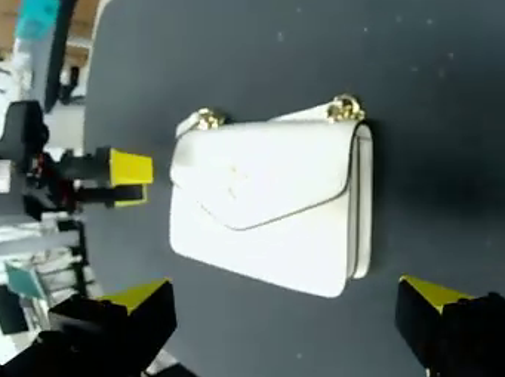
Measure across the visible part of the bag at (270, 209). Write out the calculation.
Physical span: about 13.8 cm
Edges: (269, 283), (273, 120)
Span in pixels = sqrt((273 - 269)^2 + (283 - 120)^2) = 163 px
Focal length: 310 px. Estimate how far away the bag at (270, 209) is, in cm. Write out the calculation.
Depth = focal length * physical span / span in pixels = 310 * 13.8 / 163 = 26.2 cm
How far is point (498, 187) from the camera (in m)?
0.197
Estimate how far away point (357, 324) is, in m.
0.265
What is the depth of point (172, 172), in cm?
31.6
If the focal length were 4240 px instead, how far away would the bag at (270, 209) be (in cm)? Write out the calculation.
Depth = focal length * physical span / span in pixels = 4240 * 13.8 / 163 = 359.0 cm
